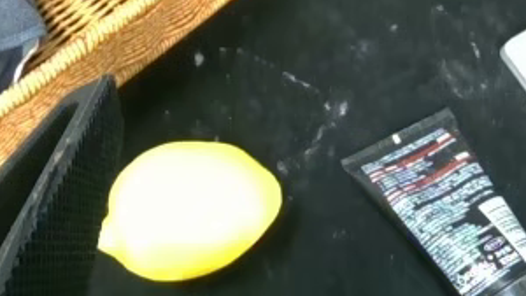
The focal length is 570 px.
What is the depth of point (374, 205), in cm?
32.3
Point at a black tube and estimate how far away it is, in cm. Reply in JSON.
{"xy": [421, 174], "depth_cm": 31.7}
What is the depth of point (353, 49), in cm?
35.5
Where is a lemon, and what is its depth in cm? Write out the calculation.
Position in the image: (195, 200)
Opposite edges: (135, 273), (236, 147)
Size in pixels = sqrt((236 - 135)^2 + (273 - 147)^2) = 161 px
Real size: about 7.3 cm
Depth = focal length * real size / size in pixels = 570 * 7.3 / 161 = 25.8 cm
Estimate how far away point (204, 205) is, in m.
0.257
